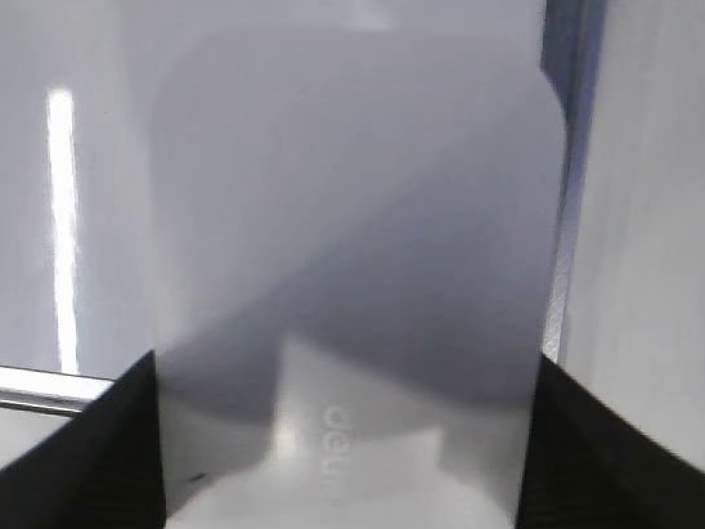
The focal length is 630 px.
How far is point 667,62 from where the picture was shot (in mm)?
212

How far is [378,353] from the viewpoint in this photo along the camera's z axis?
9.8cm

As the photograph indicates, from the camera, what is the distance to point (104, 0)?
23.2 cm

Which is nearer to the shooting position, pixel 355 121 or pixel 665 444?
pixel 355 121

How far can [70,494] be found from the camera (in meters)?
0.073

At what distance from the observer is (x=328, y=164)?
0.093m

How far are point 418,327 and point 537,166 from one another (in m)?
0.030

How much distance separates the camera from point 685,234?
0.743 feet

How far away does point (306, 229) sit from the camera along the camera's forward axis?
0.311 feet

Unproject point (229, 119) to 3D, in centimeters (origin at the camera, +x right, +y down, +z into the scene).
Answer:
(-1.8, -2.1, 9.3)

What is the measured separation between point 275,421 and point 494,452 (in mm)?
36

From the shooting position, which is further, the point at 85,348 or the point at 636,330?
the point at 85,348

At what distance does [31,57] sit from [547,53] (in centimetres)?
19.2

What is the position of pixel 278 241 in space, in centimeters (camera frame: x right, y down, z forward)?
(-1.1, -0.4, 9.5)

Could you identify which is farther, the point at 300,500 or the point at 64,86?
the point at 64,86

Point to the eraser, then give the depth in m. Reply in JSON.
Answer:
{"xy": [354, 264], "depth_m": 0.096}

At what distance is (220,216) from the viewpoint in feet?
0.311

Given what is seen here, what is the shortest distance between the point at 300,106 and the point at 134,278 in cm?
19.2
